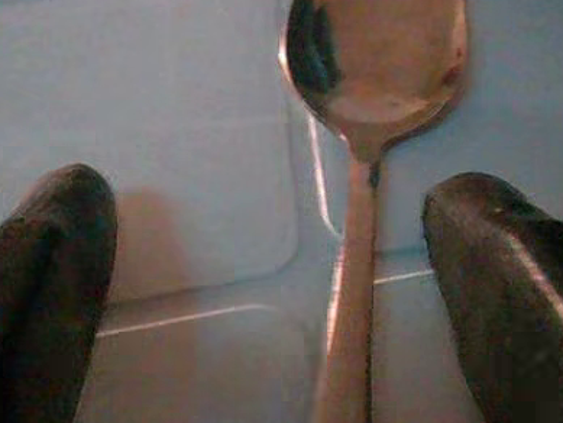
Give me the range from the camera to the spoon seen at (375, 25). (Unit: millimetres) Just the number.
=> 129
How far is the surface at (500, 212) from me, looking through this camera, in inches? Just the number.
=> 3.2
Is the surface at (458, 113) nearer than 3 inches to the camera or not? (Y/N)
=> N
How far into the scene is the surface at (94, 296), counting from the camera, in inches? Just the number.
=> 3.6
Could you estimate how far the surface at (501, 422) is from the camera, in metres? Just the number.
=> 0.081
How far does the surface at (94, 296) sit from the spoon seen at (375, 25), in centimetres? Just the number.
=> 8.4
